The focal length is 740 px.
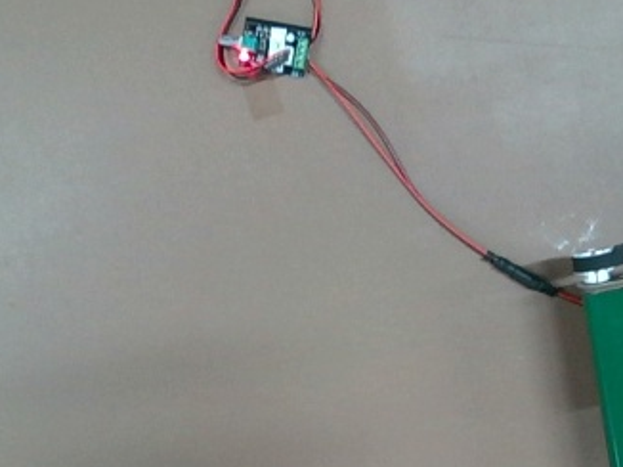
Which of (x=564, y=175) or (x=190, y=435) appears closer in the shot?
(x=564, y=175)

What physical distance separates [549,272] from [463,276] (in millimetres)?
64

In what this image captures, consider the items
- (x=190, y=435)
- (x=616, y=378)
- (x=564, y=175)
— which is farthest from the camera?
(x=190, y=435)

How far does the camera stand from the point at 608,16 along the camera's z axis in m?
0.53

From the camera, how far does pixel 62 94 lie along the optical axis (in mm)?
568

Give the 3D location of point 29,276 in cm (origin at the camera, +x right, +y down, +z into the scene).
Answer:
(-21.8, 3.4, 57.9)

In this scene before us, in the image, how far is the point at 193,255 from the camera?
0.57 metres

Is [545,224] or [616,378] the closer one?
[616,378]

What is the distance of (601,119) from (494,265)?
0.13 m

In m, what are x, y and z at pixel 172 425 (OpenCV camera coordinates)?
(-0.109, 0.152, 0.576)

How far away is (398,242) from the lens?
0.55 m

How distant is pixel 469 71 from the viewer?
0.54 m

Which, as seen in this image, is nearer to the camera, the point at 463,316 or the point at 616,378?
the point at 616,378

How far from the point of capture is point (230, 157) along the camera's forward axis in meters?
0.56

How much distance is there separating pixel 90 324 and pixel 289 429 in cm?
17.5

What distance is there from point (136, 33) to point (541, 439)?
1.410 feet

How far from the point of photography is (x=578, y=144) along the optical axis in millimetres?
537

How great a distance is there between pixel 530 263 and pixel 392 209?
0.11 metres

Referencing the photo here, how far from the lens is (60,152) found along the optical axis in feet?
1.87

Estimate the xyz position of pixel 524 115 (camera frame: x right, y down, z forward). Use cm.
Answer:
(15.5, -8.4, 53.9)

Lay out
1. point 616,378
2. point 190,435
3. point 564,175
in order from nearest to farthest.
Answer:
point 616,378 → point 564,175 → point 190,435

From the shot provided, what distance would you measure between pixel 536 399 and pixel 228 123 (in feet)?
1.02

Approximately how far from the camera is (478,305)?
1.804 ft
